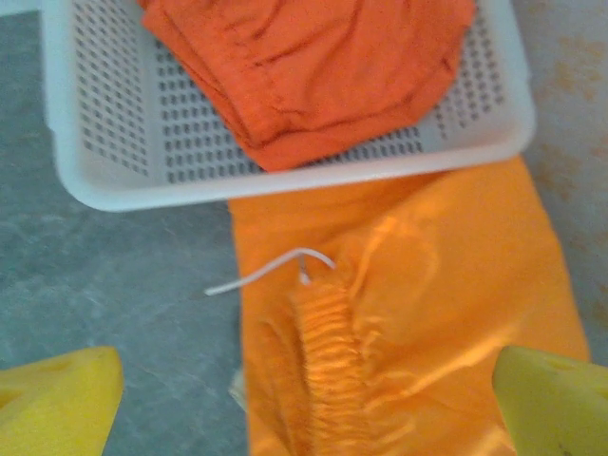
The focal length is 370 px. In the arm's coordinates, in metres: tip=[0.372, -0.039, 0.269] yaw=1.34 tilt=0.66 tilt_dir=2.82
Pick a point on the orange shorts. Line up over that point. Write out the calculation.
Orange shorts: at (427, 285)
Spot straight below the gripper: (290, 324)
Gap right in the picture: about 0.097 m
Gap up in the picture: about 0.027 m
Picture right, in the arm's axes = (cos(yaw), sin(yaw)) = (cos(1.34), sin(1.34)) = (0.229, 0.973)
Picture up, in the arm's axes = (-sin(yaw), cos(yaw)) = (-0.973, 0.229)
Move = gap right * picture right + gap up * picture up = 0.097 * (0.229, 0.973) + 0.027 * (-0.973, 0.229) = (-0.004, 0.101) m
New position = tip + move = (0.372, -0.039) + (-0.004, 0.101) = (0.368, 0.062) m
Length of the move = sqrt((-0.004)^2 + 0.101^2) = 0.101 m
Lined up before the move (within 0.02 m)? 0.101 >= 0.02, so no
